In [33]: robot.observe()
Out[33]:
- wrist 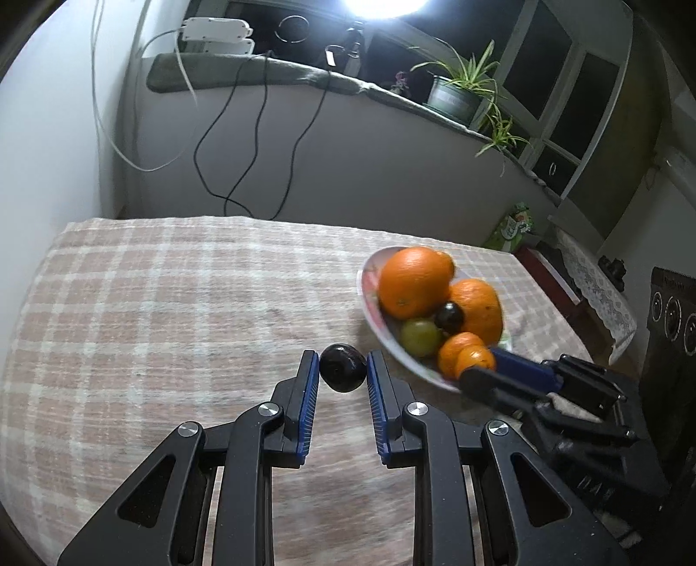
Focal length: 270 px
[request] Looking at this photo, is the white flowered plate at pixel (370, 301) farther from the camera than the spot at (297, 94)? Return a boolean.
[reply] false
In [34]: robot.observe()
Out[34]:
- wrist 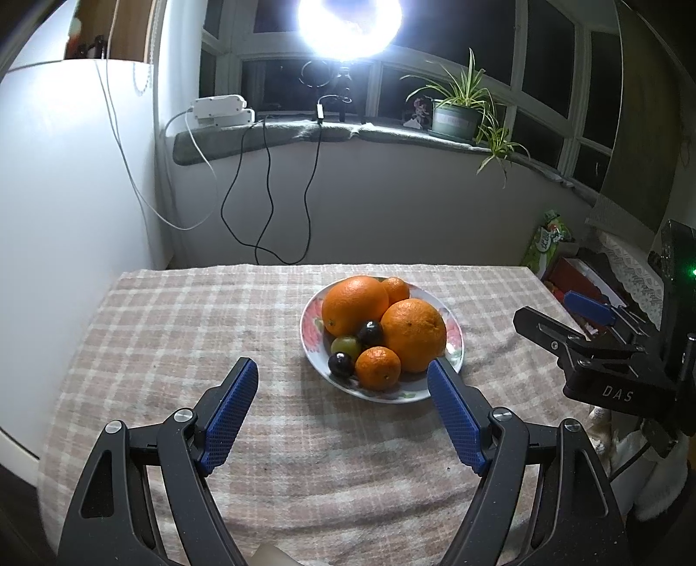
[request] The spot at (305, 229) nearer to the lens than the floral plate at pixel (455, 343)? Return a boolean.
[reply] false
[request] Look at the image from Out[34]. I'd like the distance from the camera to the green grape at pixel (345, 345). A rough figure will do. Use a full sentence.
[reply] The image puts the green grape at pixel (345, 345) at a depth of 247 mm.
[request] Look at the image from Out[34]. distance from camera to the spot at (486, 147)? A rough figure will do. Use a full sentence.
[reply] Relative to the camera, the spot at (486, 147) sits at a depth of 599 mm.
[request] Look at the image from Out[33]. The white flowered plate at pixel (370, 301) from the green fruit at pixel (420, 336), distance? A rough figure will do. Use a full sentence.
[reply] The white flowered plate at pixel (370, 301) and the green fruit at pixel (420, 336) are 53 mm apart.
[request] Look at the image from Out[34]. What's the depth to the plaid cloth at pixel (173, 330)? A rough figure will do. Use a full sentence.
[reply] From where the picture was taken, the plaid cloth at pixel (173, 330) is about 281 mm away.
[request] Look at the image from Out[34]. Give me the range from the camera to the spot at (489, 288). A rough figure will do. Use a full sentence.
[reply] From the lens, the spot at (489, 288) is about 411 mm away.
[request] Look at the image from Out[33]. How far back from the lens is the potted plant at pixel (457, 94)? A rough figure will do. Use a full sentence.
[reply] The image puts the potted plant at pixel (457, 94) at a depth of 528 mm.
